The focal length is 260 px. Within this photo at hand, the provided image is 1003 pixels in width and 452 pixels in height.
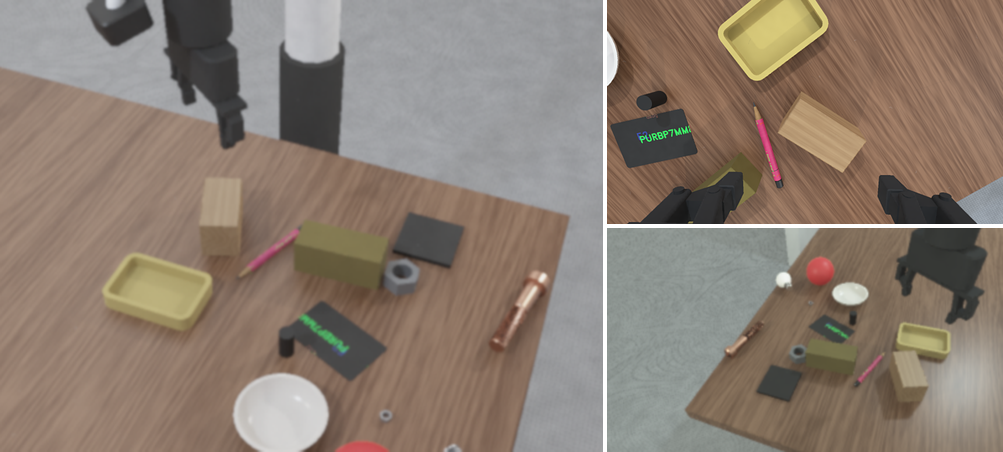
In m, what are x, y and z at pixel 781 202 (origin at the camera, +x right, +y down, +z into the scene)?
(-0.027, 0.108, 0.311)

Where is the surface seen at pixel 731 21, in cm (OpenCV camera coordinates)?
(-7.0, -8.6, 24.8)

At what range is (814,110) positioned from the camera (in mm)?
239

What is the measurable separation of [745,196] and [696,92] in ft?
0.400

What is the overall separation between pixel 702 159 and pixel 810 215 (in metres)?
0.143

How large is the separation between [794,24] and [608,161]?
26.4cm

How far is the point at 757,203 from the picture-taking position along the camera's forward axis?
31.2 cm

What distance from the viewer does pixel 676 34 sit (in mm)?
268

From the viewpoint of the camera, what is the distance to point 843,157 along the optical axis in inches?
9.81

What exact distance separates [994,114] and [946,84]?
0.064 metres

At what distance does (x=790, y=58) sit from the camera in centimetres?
27.2

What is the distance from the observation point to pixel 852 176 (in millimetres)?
302

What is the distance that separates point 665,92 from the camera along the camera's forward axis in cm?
28.2

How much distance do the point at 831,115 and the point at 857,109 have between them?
0.042 metres

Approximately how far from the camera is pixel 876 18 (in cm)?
26.1

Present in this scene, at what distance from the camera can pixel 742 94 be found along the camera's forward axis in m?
0.281

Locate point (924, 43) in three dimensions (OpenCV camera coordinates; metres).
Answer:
(0.121, -0.069, 0.266)

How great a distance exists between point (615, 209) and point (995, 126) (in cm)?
45.0
